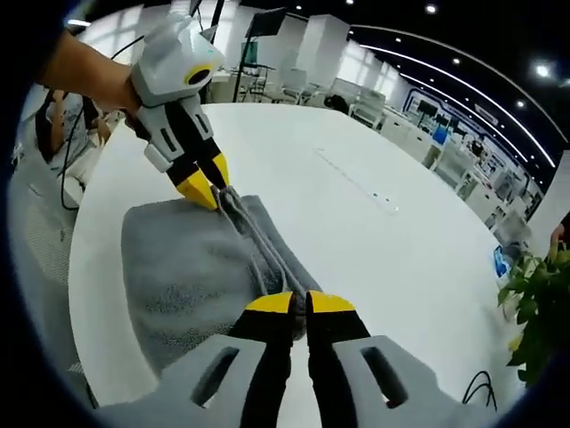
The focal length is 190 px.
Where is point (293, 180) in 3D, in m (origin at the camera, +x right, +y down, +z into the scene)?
(-0.003, -0.056, 0.362)

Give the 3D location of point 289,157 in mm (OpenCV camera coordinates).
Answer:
(-11, -121, 428)

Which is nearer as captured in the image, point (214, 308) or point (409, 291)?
point (214, 308)

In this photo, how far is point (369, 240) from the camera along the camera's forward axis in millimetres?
291

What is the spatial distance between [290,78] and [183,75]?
3.580 m

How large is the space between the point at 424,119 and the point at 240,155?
5.989m

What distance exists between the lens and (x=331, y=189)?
37.1 cm

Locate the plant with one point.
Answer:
(539, 303)

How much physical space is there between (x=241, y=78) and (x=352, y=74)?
418.3 centimetres

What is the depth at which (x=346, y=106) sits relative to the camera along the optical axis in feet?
7.309

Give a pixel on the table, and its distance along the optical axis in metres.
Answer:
(374, 223), 0.326 metres

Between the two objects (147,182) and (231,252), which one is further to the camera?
(147,182)

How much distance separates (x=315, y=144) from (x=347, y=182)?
18.6cm

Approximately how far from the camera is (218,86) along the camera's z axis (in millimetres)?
1771

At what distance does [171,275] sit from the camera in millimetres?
138

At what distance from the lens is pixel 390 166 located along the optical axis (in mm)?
580

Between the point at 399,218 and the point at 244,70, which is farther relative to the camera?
the point at 244,70

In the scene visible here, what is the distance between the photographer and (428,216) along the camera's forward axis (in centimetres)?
40.8

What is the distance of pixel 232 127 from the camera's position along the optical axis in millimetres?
491
